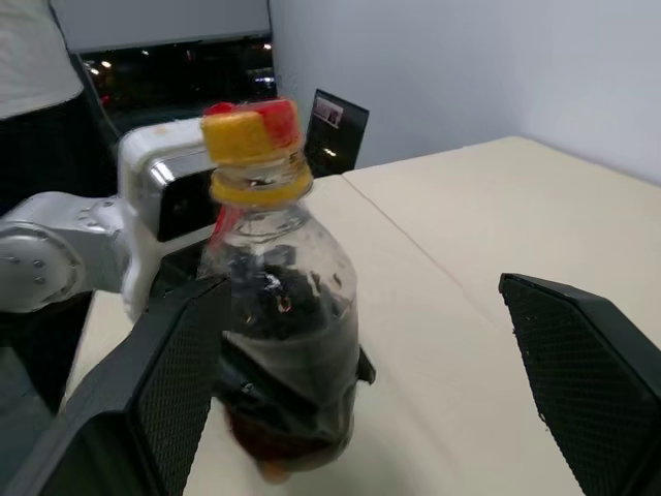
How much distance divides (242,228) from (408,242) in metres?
0.428

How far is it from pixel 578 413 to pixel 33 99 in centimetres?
86.2

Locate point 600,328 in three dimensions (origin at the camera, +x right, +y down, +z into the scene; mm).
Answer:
(48, 13, 70)

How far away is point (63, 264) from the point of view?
0.236 metres

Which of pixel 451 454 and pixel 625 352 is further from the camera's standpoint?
pixel 451 454

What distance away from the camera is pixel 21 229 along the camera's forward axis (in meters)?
0.227

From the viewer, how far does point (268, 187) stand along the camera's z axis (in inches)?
4.31

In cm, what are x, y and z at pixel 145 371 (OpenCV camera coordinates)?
(-2.7, 1.8, 6.2)

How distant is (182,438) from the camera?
0.072 metres

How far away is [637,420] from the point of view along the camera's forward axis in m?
0.061

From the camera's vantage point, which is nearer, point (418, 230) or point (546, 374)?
point (546, 374)

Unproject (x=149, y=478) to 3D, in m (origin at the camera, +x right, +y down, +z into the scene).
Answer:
(-0.027, 0.035, 0.063)

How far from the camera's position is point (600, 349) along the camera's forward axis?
0.068 meters

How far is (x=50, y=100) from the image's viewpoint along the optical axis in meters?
0.710

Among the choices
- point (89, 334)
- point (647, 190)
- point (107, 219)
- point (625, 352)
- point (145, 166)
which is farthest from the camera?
point (647, 190)

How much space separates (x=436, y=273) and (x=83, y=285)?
35.3 centimetres

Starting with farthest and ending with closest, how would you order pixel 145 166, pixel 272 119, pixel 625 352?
pixel 145 166
pixel 272 119
pixel 625 352

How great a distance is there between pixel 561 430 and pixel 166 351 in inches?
3.03

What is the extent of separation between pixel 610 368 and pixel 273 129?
0.084 m

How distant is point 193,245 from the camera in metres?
0.172

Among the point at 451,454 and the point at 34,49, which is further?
the point at 34,49

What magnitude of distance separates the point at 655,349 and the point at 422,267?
1.374ft

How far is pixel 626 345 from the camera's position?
0.218ft
